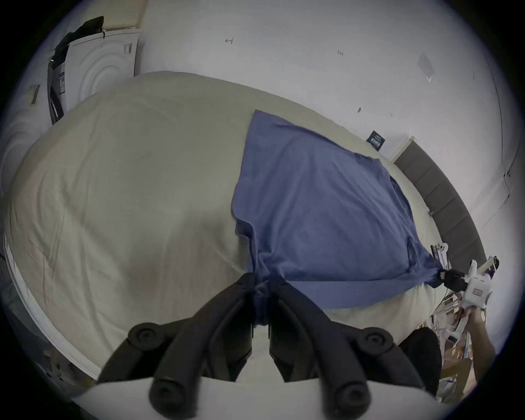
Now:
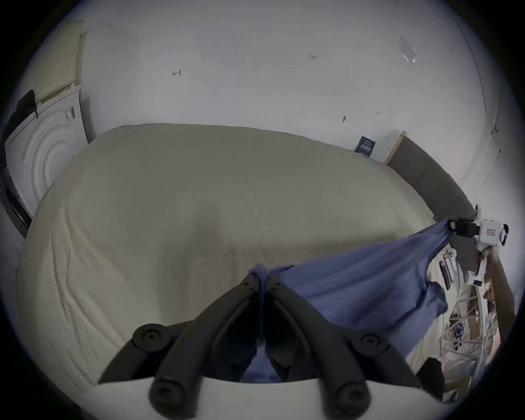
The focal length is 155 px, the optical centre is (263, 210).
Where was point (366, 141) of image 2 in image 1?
[377, 136]
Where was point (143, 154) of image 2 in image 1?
[193, 84]
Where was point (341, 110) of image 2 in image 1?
[358, 101]
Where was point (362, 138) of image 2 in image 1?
[373, 132]
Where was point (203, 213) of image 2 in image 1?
[240, 111]
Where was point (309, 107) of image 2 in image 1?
[330, 92]
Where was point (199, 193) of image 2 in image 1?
[238, 105]
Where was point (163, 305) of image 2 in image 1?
[198, 134]
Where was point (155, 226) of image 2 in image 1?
[204, 107]
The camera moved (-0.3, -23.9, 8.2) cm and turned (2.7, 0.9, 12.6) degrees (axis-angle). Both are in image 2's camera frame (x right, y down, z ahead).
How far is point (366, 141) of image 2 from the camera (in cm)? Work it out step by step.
Same point in image 1: (377, 136)
Lens distortion: too large to triangulate
Estimated depth ≈ 91.8 cm
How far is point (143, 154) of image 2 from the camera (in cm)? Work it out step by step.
Same point in image 1: (193, 84)
Lens distortion: too large to triangulate
Estimated depth ≈ 39.2 cm
